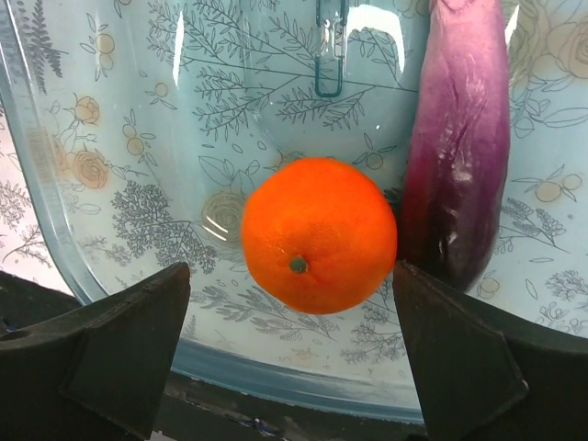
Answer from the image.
Input: Which way should the camera turn, left or right, for the eggplant to leave the frame before whatever is at the centre of the current view does?
Output: left
Input: Starting at the middle of the photo, does the path to the eggplant head towards or away from the right border?
Output: towards
